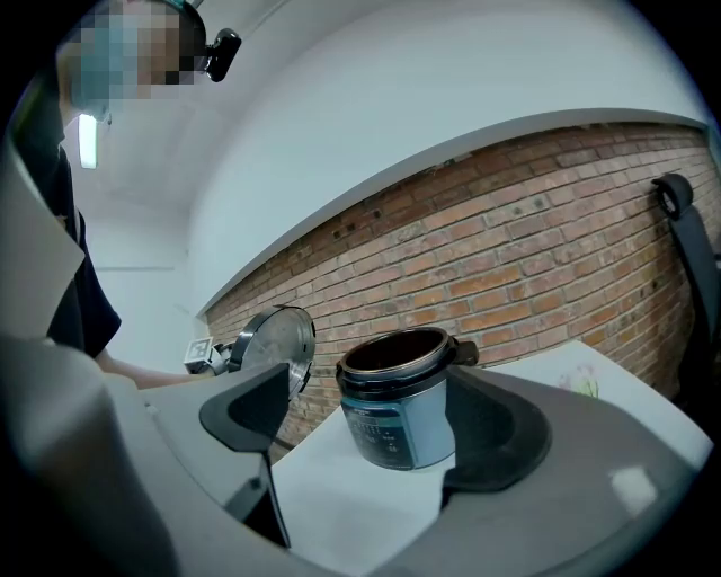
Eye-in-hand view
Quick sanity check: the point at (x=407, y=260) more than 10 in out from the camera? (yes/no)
yes
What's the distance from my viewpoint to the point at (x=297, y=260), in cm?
I'd estimate 82.1 cm.
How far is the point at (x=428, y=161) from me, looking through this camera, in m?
It's about 0.445 m away.
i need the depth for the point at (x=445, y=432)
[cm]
The point at (x=445, y=432) sits about 20.5 cm away.
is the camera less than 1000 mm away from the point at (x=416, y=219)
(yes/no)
yes
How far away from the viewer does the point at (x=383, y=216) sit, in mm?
Its depth is about 604 mm.
